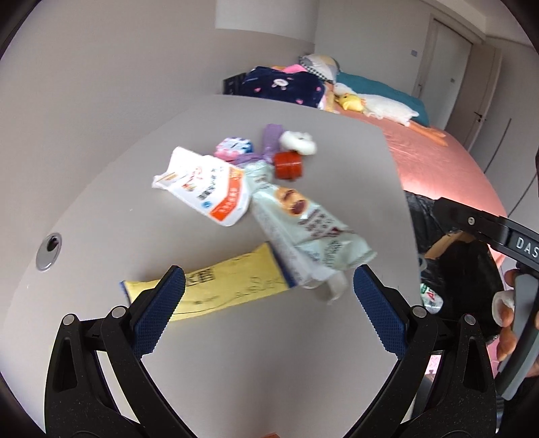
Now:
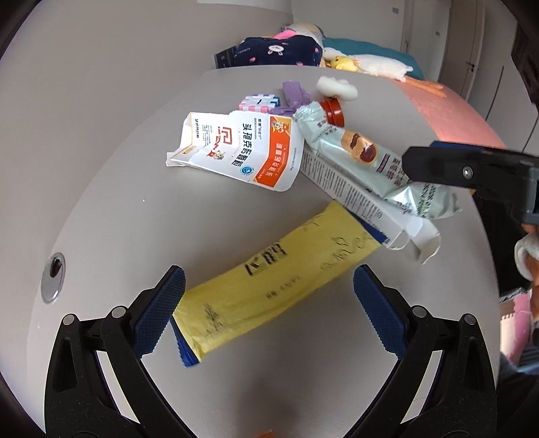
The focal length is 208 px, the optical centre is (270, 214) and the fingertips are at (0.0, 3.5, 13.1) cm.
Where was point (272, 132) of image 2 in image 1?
[230, 178]
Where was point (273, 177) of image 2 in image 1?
[223, 214]
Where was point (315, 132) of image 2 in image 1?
[254, 186]
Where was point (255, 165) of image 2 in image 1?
[214, 201]
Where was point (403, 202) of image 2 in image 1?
[311, 252]
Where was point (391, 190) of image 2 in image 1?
[304, 240]
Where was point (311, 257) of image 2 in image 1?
[230, 285]
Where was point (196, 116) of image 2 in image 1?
[181, 151]
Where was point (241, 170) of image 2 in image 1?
[203, 203]
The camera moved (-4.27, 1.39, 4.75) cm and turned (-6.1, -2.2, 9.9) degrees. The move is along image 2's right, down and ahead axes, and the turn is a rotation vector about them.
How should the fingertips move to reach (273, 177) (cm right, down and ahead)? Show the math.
Same point in image 1: (223, 214)
Lens distortion: small
Without the rotation = (223, 214) rotated by (6.1, 2.2, -9.9) degrees = (230, 199)
Disparity in x = 230 - 273 = -43 px
Pixels from centre = 230 - 270 = -40 px
Depth = (focal length * move right - pixels from centre * move ahead) / disparity = (208 * (-4.27) - (-40) * 4.75) / (-43) = (-888.16 - (-190)) / (-43) = -698.16 / (-43) = 16.2 cm
Right of the camera = (x - centre x) * depth / focal length = (273 - 270) * 16.2 / 208 = 0.2 cm
Down from the camera = (y - centre y) * depth / focal length = (177 - 214) * 16.2 / 208 = -2.9 cm
From the fingertips = (right, down, depth) - fingertips = (0.2, -2.9, 16.2) - (0.0, 3.5, 13.1) = (0.2, -6.4, 3.1) cm
Between the fingers? no
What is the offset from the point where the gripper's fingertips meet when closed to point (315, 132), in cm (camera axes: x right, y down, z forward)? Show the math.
Same point in image 1: (254, 186)
Lens distortion: small
Without the rotation = (254, 186) rotated by (6.1, 2.2, -9.9) degrees = (255, 166)
Disparity in x = 255 - 315 = -60 px
Pixels from centre = 255 - 270 = -15 px
Depth = (focal length * move right - pixels from centre * move ahead) / disparity = (208 * (-4.27) - (-15) * 4.75) / (-60) = (-888.16 - (-71.25)) / (-60) = -816.91 / (-60) = 13.6 cm
Right of the camera ~ 3.2 cm
Down from the camera ~ -5.8 cm
From the fingertips = (right, down, depth) - fingertips = (3.2, -5.8, 13.6) - (0.0, 3.5, 13.1) = (3.2, -9.3, 0.5) cm
Between the fingers? no
